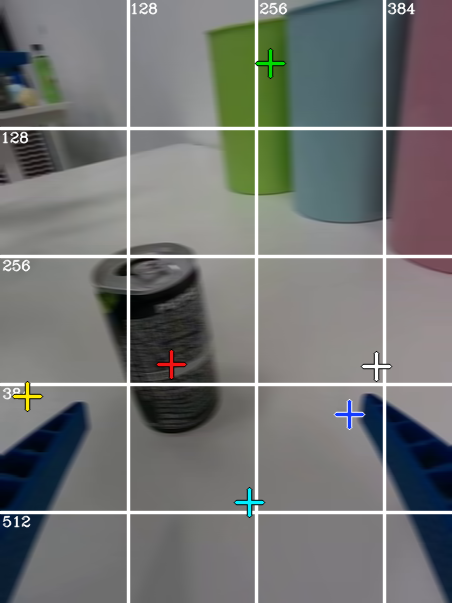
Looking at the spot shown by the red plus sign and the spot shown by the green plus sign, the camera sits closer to the spot shown by the red plus sign.
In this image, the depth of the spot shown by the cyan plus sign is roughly 7.3 in.
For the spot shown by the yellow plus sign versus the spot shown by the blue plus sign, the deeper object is the spot shown by the yellow plus sign.
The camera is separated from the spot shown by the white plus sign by 9.9 in.
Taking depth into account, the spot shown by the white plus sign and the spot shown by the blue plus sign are 1.9 in apart.
